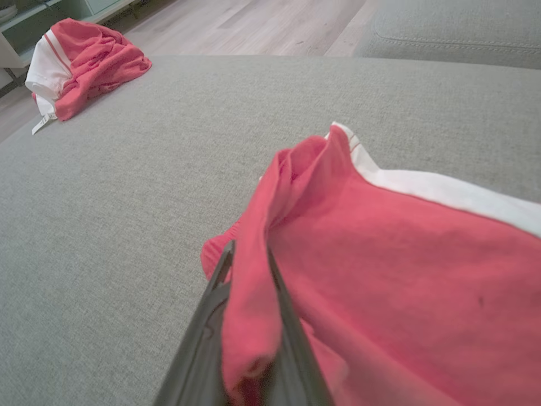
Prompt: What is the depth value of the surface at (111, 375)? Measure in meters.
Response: 0.149 meters or so.

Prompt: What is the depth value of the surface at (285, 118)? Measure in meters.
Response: 0.262 meters or so.

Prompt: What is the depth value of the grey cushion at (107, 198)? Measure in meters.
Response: 0.237 meters or so.

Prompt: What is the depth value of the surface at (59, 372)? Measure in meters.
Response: 0.157 meters or so.

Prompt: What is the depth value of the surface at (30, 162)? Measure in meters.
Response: 0.311 meters or so.

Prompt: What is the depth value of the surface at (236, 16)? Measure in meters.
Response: 1.685 meters or so.

